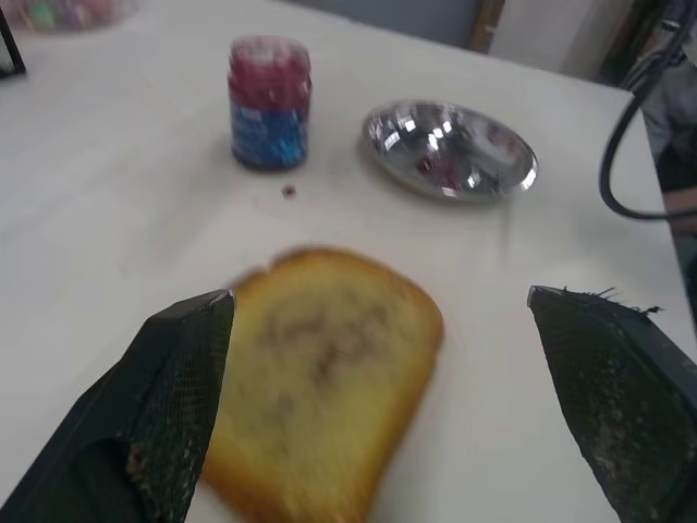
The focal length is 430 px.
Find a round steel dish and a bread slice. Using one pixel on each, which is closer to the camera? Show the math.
Round steel dish: pixel (443, 149), depth: about 37.6 cm
Bread slice: pixel (338, 337), depth: about 20.1 cm
Comparison: 20.1 < 37.6
Closer to the camera: bread slice
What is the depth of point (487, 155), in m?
0.374
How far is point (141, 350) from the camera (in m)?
0.068
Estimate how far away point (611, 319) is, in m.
0.073
